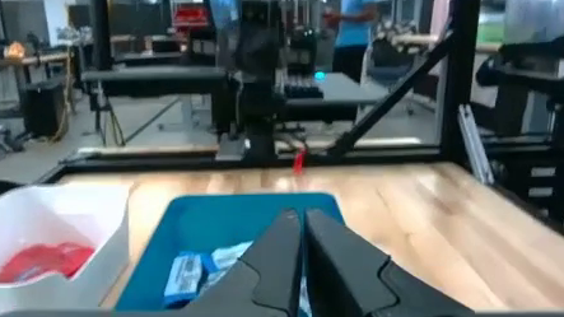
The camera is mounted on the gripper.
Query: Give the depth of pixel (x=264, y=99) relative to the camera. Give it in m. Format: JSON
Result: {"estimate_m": 0.721}
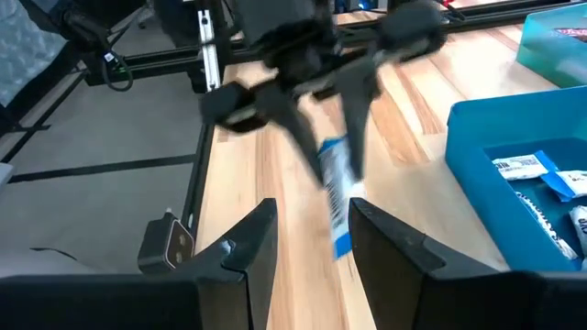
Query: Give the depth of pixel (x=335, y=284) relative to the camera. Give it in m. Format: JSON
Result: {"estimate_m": 0.264}
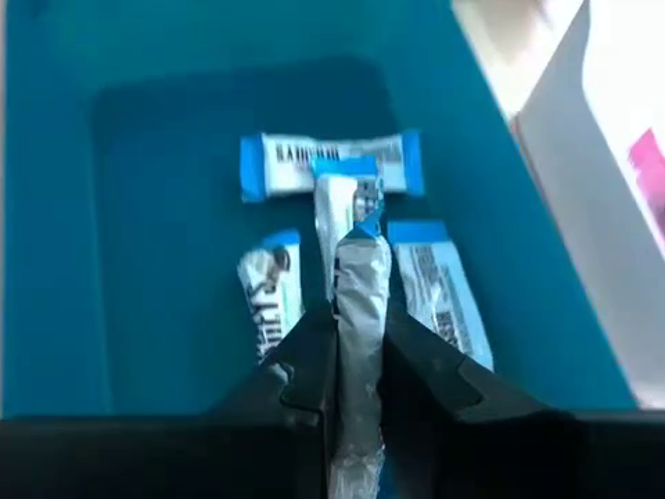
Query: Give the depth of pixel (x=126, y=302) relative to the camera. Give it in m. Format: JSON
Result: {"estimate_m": 0.199}
